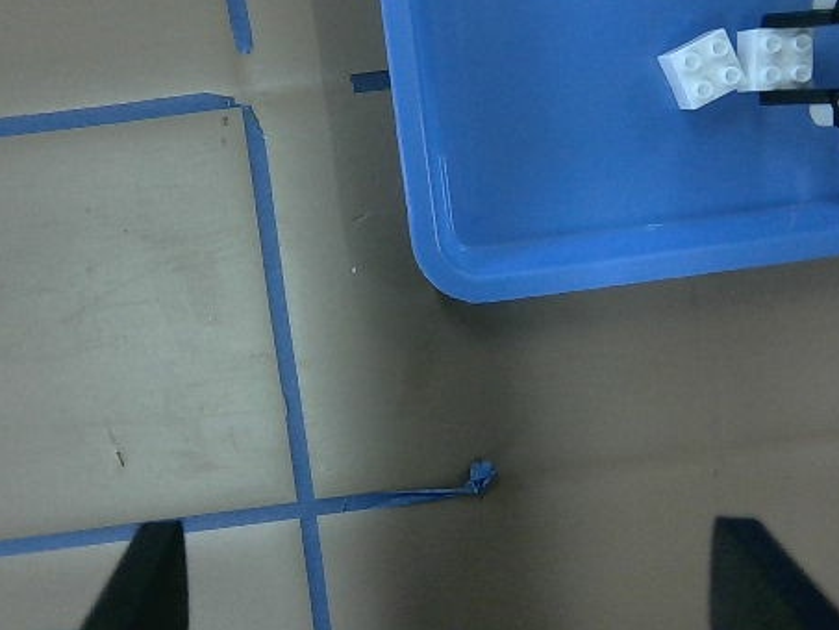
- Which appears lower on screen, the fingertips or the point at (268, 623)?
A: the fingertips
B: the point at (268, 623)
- B: the point at (268, 623)
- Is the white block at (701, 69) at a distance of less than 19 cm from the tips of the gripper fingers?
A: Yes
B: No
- B: No
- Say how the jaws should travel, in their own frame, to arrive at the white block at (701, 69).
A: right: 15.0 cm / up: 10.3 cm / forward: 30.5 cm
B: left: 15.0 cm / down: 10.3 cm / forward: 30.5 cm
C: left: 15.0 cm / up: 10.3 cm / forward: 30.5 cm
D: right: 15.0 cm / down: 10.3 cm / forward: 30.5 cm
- A: right: 15.0 cm / up: 10.3 cm / forward: 30.5 cm
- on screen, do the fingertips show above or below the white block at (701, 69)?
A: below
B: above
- A: below
